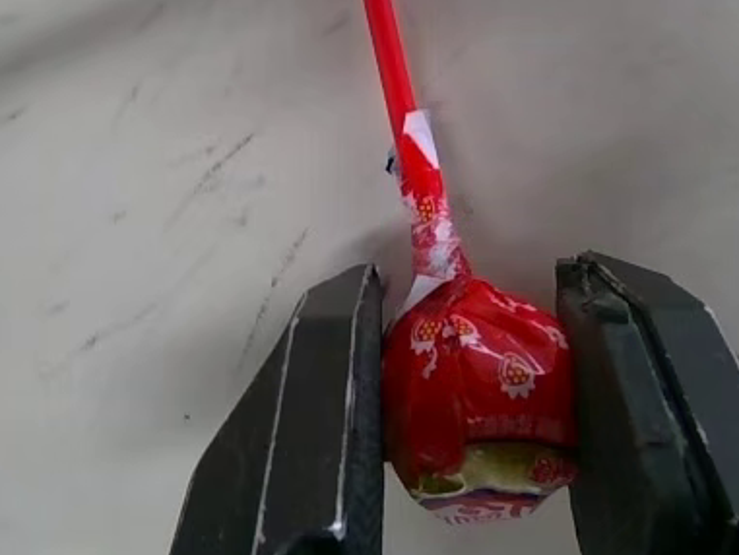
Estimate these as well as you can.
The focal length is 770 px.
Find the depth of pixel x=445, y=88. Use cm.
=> Pixel x=445, y=88 sits about 10.3 cm away.
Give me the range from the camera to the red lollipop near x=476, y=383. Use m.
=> The depth is 0.082 m.
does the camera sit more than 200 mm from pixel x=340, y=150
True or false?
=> false
